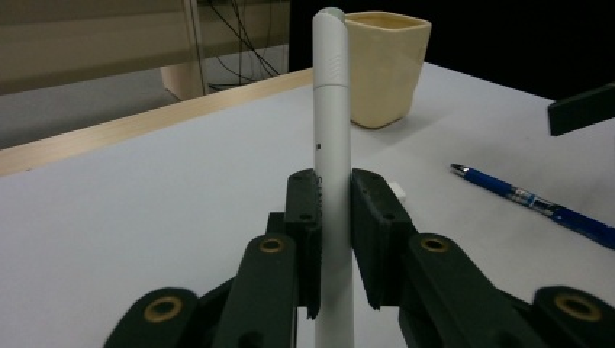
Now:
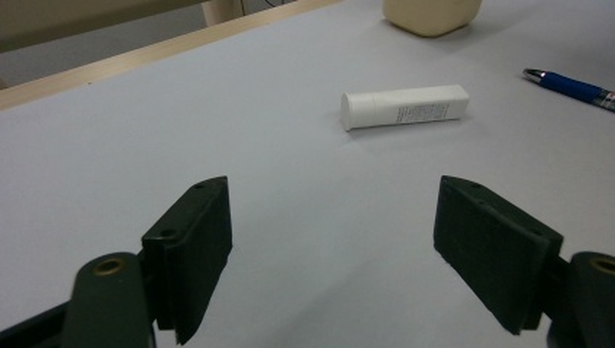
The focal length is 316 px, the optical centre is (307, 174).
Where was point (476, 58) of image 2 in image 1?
[411, 151]
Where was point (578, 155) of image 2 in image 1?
[498, 248]
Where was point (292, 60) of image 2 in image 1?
[246, 148]
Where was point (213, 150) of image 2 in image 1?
[162, 248]
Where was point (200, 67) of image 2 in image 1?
[154, 153]
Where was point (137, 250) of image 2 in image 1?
out of view
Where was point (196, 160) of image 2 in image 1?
[143, 260]
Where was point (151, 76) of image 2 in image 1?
[101, 162]
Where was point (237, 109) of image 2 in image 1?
[189, 201]
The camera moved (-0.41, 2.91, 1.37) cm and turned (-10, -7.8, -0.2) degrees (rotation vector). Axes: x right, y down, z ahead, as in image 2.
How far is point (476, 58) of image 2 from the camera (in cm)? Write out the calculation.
In image 1: (411, 151)
Lens distortion: small
Without the rotation = (411, 151) rotated by (10, 7.8, 0.2) degrees = (466, 92)
Parallax in y = 92 − 58 = 34 px
Pixels from centre = 92 − 174 = -82 px
Depth = (focal length × move down − pixels from centre × move ahead) / parallax = (316 × 2.91 − (-82) × 1.37) / 34 = (919.56 − (-112.34)) / 34 = 1031.9 / 34 = 30.4 cm
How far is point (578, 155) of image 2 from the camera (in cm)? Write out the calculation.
In image 1: (498, 248)
Lens distortion: small
Without the rotation = (498, 248) rotated by (10, 7.8, 0.2) degrees = (556, 197)
Parallax in y = 197 − 155 = 42 px
Pixels from centre = 197 − 174 = 23 px
Depth = (focal length × move down − pixels from centre × move ahead) / parallax = (316 × 2.91 − 23 × 1.37) / 42 = (919.56 − 31.51) / 42 = 888.05 / 42 = 21.1 cm
